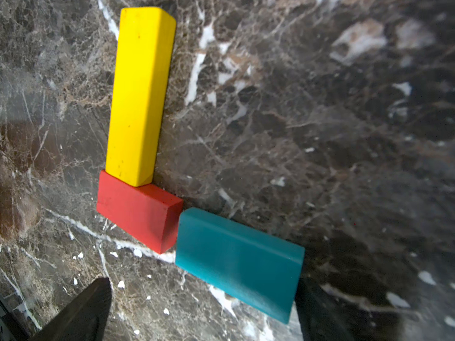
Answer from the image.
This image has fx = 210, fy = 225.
30 mm forward along the gripper axis — would that still leave it short of the long yellow block seen at column 140, row 95?
A) Yes
B) No
A

How far does the camera sit from the red block seen at column 138, row 209?
A) 322 mm
B) 202 mm
C) 127 mm
C

Tell me the gap between the fingertips and the teal block seen at column 239, row 262.
19 mm.

Should the end effector go left or right so it's aligned with the red block seen at column 138, row 209?
A) right
B) left
B

the move, not forward, that aims the claw at the long yellow block seen at column 140, row 95?
A) right: 35 mm / up: 67 mm
B) left: 35 mm / up: 67 mm
C) right: 35 mm / down: 67 mm
D) left: 35 mm / down: 67 mm
B

vertical offset, wrist-cam image, gripper line to the red block seen at column 138, row 209
Up: 8 mm.

